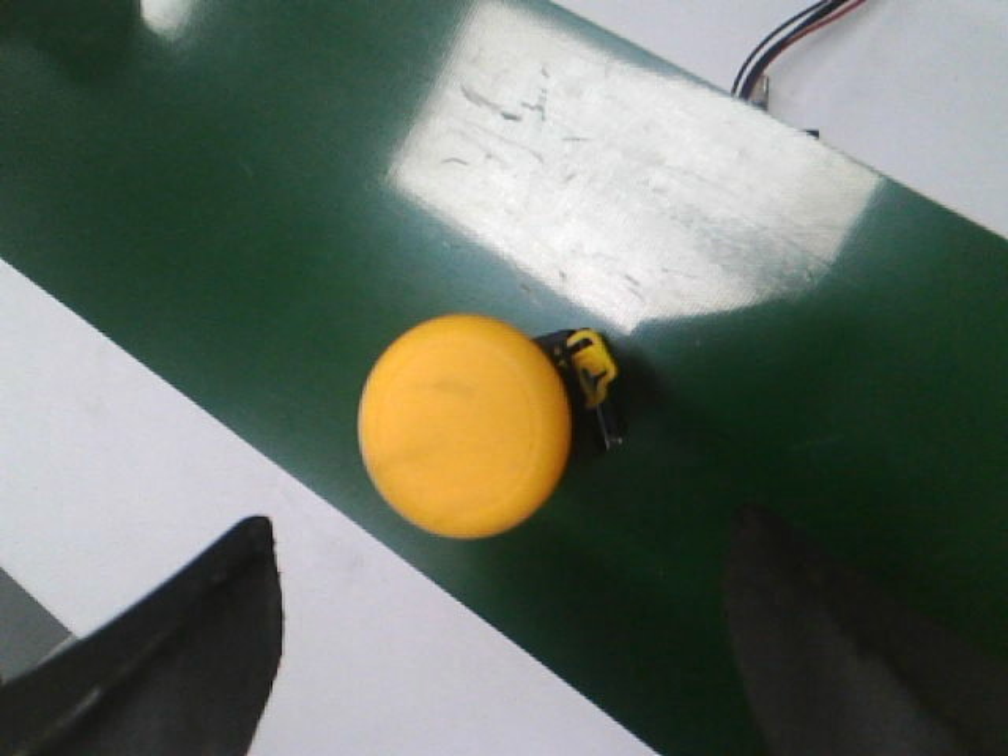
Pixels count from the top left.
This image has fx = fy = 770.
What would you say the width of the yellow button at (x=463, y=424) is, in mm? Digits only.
39
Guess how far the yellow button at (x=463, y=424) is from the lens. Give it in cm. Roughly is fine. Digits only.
13
